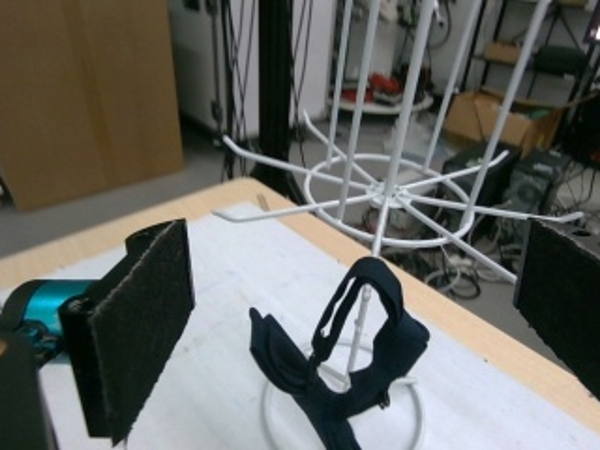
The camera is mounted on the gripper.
Prompt: Let me know the depth of the point at column 21, row 214. (Unit: feet)
Response: 6 ft

Prompt: What's the z-distance of the point at column 201, row 426 from the camera? (Unit: feet)
Response: 1 ft

Prompt: I'd like to know the distance between the point at column 21, row 214 and the point at column 201, row 426. (Unit: feet)
Response: 6 ft

Prompt: Find the distance between the point at column 72, row 205 and the camera. (Unit: feet)
Response: 6 ft

Prompt: depth from camera for the point at column 111, row 44
(Unit: feet)
Response: 5 ft

